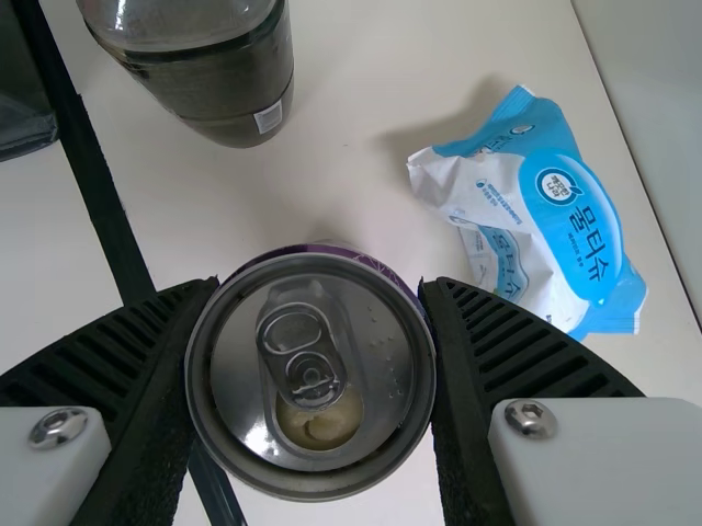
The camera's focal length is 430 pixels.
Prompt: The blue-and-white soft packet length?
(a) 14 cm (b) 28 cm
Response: a

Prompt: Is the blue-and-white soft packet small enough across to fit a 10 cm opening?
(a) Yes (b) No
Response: a

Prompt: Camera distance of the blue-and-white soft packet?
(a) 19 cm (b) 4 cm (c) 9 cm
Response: a

